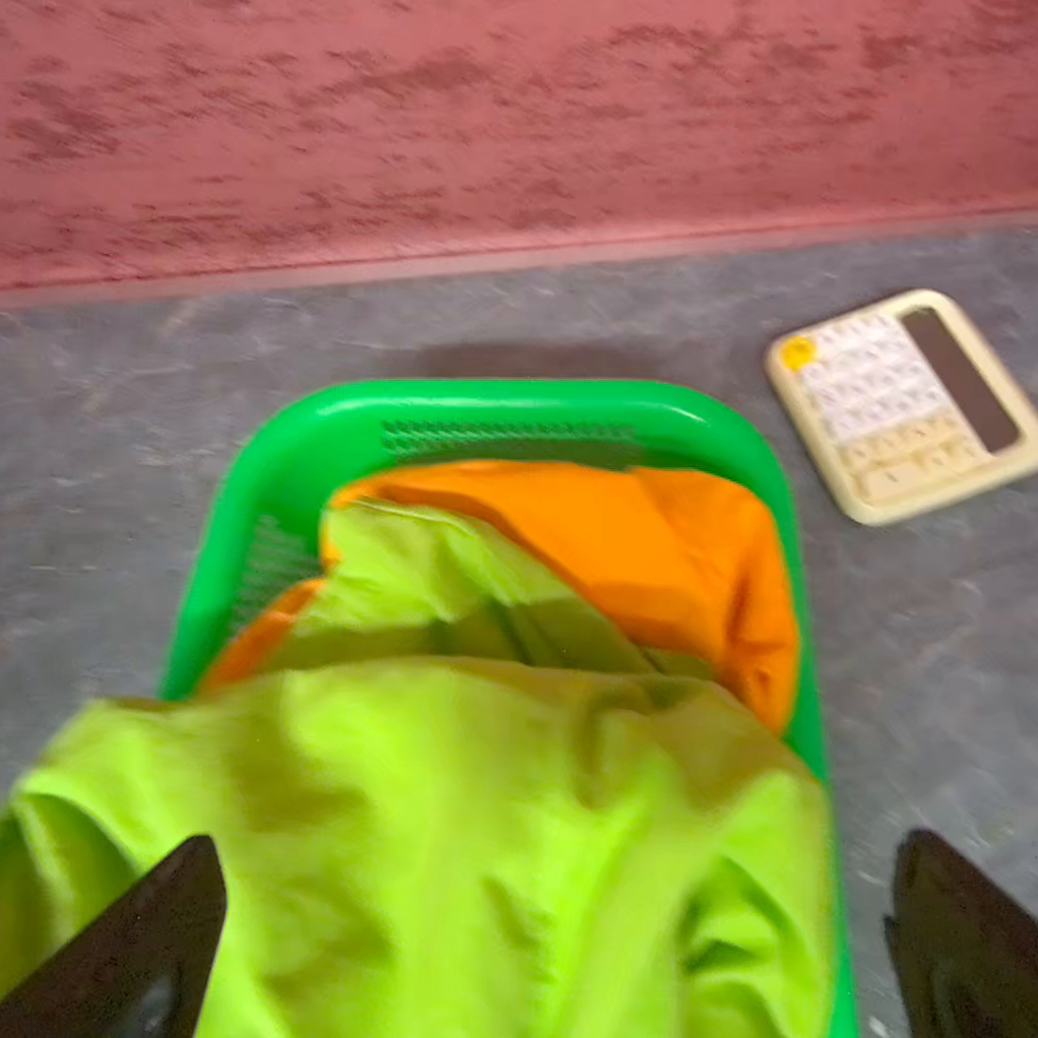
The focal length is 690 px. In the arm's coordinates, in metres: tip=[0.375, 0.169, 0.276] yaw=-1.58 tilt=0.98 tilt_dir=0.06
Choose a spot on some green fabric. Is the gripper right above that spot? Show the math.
Green fabric: pixel (521, 838)
Going straight down, the gripper lands at: (576, 888)
Error right in the picture ~ -0.015 m
Error up in the picture ~ 0.012 m
Picture right, in the arm's axes = (cos(yaw), sin(yaw)) = (cos(-1.58), sin(-1.58)) = (-0.009, -1.000)
Picture up, in the arm's axes = (-sin(yaw), cos(yaw)) = (1.000, -0.009)
Move = error right * picture right + error up * picture up = -0.015 * (-0.009, -1.000) + 0.012 * (1.000, -0.009) = (0.012, 0.015) m
Target = tip + move = (0.375, 0.169) + (0.012, 0.015) = (0.387, 0.184) m
Distance to move = sqrt(0.012**2 + 0.015**2) = 0.019 m
Lined up (within 0.02 m)? 0.019 < 0.02, so yes
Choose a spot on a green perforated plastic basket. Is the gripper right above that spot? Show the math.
Green perforated plastic basket: pixel (351, 432)
Going straight down, the gripper lands at: (576, 888)
Error right in the picture ~ -0.113 m
Error up in the picture ~ 0.191 m
Picture right, in the arm's axes = (cos(yaw), sin(yaw)) = (cos(-1.58), sin(-1.58)) = (-0.009, -1.000)
Picture up, in the arm's axes = (-sin(yaw), cos(yaw)) = (1.000, -0.009)
Move = error right * picture right + error up * picture up = -0.113 * (-0.009, -1.000) + 0.191 * (1.000, -0.009) = (0.192, 0.111) m
Target = tip + move = (0.375, 0.169) + (0.192, 0.111) = (0.567, 0.280) m
Distance to move = sqrt(0.192**2 + 0.111**2) = 0.222 m
Lined up (within 0.02 m)? 0.222 >= 0.02, so no
